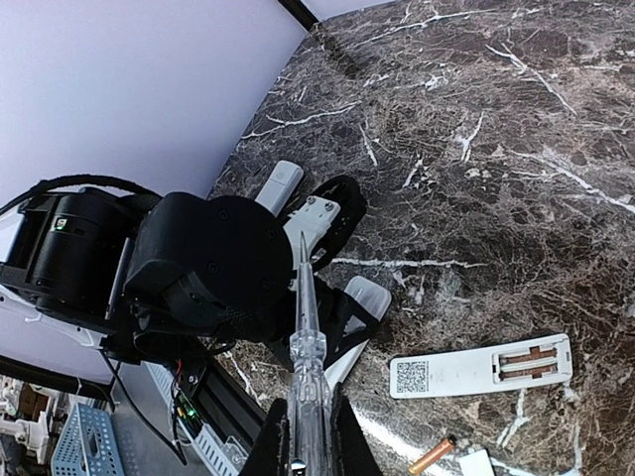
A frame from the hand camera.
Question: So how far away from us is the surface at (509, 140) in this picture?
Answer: 11.6 in

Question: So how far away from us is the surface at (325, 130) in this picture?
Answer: 19.5 in

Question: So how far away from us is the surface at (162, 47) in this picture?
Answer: 22.0 in

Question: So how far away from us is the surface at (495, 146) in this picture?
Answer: 12.0 in

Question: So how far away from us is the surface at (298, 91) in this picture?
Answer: 23.7 in

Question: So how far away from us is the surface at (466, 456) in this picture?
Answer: 8.2 in

